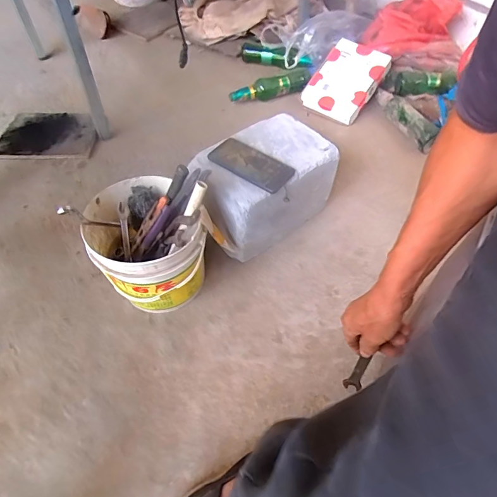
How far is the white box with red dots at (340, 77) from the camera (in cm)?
113.0
